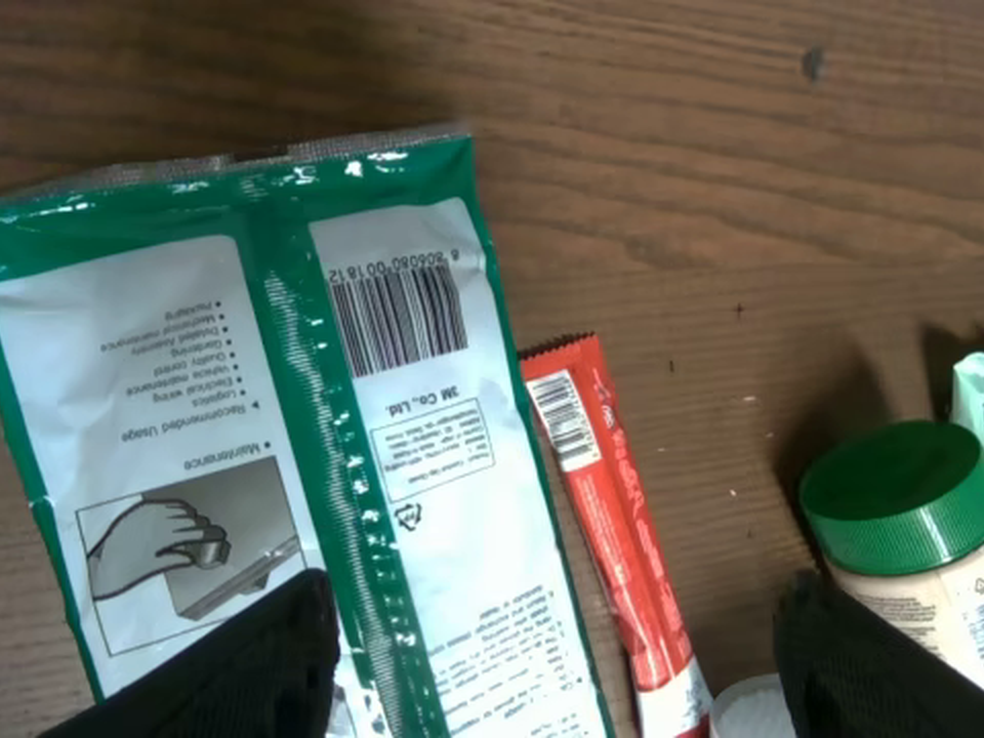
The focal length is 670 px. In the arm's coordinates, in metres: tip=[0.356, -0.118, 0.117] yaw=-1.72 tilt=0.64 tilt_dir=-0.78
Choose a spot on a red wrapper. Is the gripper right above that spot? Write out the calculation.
Red wrapper: pixel (564, 372)
Going straight down, the gripper lands at: (403, 499)
Gap right in the picture ≈ 0.056 m
Gap up in the picture ≈ 0.040 m
Picture right, in the arm's axes = (cos(yaw), sin(yaw)) = (cos(-1.72), sin(-1.72)) = (-0.149, -0.989)
Picture up, in the arm's axes = (-sin(yaw), cos(yaw)) = (0.989, -0.149)
Move = gap right × picture right + gap up × picture up = 0.056 × (-0.149, -0.989) + 0.040 × (0.989, -0.149) = (0.031, -0.061) m
Target = tip + move = (0.356, -0.118) + (0.031, -0.061) = (0.387, -0.179) m
Distance to move = √(0.031² + (-0.061)²) = 0.068 m
Lined up (within 0.02 m)? 0.068 ≥ 0.02, so no
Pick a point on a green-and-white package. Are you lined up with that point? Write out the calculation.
Green-and-white package: pixel (236, 310)
Going straight down, the gripper lands at: (403, 499)
Gap right in the picture ≈ -0.045 m
Gap up in the picture ≈ 0.053 m
Picture right, in the arm's axes = (cos(yaw), sin(yaw)) = (cos(-1.72), sin(-1.72)) = (-0.149, -0.989)
Picture up, in the arm's axes = (-sin(yaw), cos(yaw)) = (0.989, -0.149)
Move = gap right × picture right + gap up × picture up = -0.045 × (-0.149, -0.989) + 0.053 × (0.989, -0.149) = (0.059, 0.037) m
Target = tip + move = (0.356, -0.118) + (0.059, 0.037) = (0.415, -0.081) m
Distance to move = √(0.059² + 0.037²) = 0.070 m
Lined up (within 0.02 m)? 0.070 ≥ 0.02, so no
